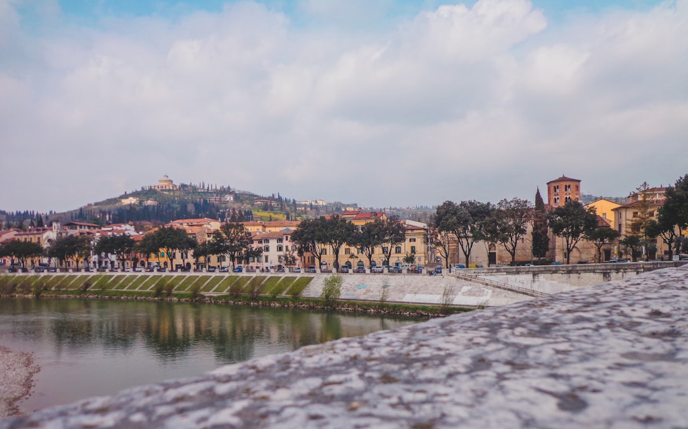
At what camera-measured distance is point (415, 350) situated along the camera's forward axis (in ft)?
17.8

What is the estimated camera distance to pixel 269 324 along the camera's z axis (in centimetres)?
4731

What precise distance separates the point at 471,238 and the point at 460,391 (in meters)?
69.1

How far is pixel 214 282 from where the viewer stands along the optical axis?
73.8m

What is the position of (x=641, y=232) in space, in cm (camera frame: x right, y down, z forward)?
(3990, 248, 6334)

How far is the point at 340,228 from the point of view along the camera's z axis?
251 ft

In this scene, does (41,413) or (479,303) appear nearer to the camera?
(41,413)

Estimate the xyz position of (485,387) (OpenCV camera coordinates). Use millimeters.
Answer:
(1255, 1541, 4195)

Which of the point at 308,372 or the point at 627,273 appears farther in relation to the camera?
the point at 627,273

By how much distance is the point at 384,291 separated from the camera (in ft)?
194

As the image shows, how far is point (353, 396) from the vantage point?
414 cm

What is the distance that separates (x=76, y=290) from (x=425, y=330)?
86.8 metres

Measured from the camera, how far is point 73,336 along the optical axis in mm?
42062

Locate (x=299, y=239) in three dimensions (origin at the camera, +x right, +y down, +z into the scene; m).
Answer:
(-7.48, 4.30, 79.69)

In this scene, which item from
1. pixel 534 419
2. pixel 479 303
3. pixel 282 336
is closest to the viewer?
pixel 534 419

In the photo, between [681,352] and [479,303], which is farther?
[479,303]

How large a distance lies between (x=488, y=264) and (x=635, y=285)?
70945 millimetres

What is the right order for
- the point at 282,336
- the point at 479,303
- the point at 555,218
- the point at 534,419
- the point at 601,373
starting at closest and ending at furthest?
the point at 534,419 → the point at 601,373 → the point at 282,336 → the point at 479,303 → the point at 555,218

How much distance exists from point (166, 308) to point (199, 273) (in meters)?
18.1

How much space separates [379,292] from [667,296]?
52.5 m

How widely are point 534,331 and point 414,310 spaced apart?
47.2 meters

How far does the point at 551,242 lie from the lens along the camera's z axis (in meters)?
76.9

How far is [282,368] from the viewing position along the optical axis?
4906 millimetres
